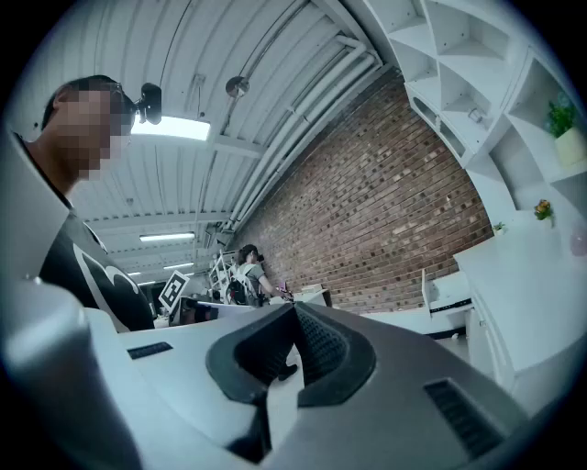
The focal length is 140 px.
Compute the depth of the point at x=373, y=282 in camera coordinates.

124 cm

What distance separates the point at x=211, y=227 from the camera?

353 cm

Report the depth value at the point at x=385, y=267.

115 cm

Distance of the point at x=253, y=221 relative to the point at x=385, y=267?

258 cm

